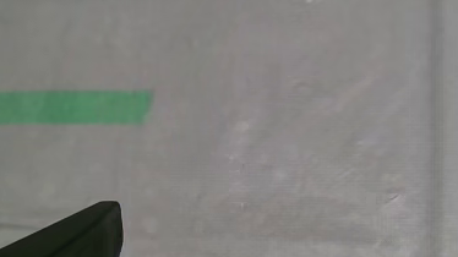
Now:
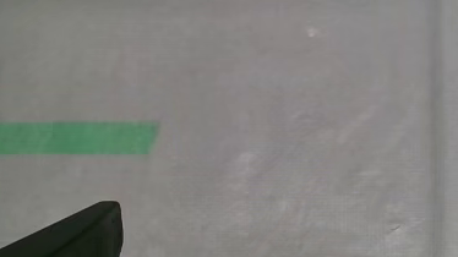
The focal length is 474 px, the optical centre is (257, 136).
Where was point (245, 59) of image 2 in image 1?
[241, 25]
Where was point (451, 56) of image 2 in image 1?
[451, 23]
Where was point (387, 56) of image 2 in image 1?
[386, 23]
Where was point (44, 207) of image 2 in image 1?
[38, 177]
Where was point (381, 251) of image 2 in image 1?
[378, 220]
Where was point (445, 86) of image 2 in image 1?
[444, 53]
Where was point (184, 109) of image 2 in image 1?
[178, 77]
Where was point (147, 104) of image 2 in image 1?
[141, 72]
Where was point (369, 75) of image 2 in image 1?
[367, 42]
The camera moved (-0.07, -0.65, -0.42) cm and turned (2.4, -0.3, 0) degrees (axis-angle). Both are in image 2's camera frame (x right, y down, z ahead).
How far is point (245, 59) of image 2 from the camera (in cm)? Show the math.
In image 1: (241, 25)
Lens distortion: small
Without the rotation = (241, 25) rotated by (-2.4, 0.3, 0) degrees = (244, 46)
Parallax in y = 46 - 59 = -13 px
Pixels from centre = 46 - 136 = -90 px
Depth = (focal length · move down - pixels from centre · move ahead) / parallax = (474 · (-0.65) - (-90) · (-0.42)) / (-13) = (-308.1 - 37.8) / (-13) = -345.9 / (-13) = 26.6 cm
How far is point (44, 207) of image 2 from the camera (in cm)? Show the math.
In image 1: (38, 177)
Lens distortion: small
Without the rotation = (38, 177) rotated by (-2.4, 0.3, 0) degrees = (40, 197)
Parallax in y = 197 - 207 = -10 px
Pixels from centre = 197 - 136 = 61 px
Depth = (focal length · move down - pixels from centre · move ahead) / parallax = (474 · (-0.65) - 61 · (-0.42)) / (-10) = (-308.1 - (-25.62)) / (-10) = -282.48 / (-10) = 28.2 cm
